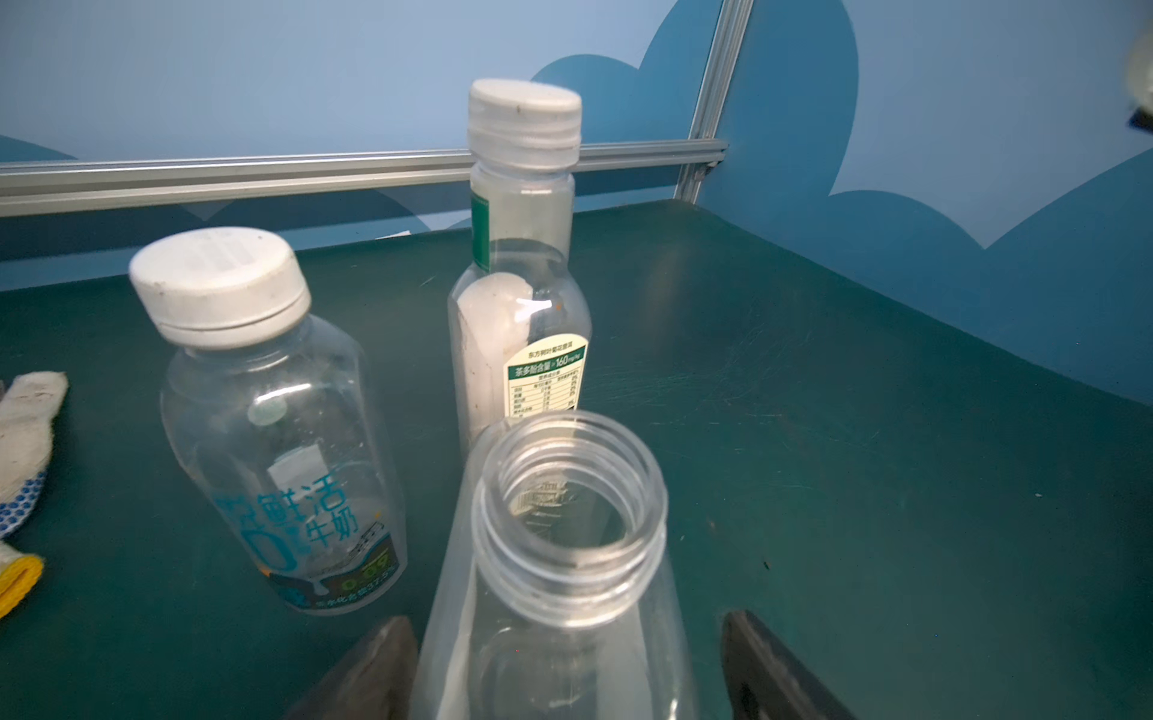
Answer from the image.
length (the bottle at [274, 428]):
15.6 centimetres
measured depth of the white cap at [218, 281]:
10.7 centimetres
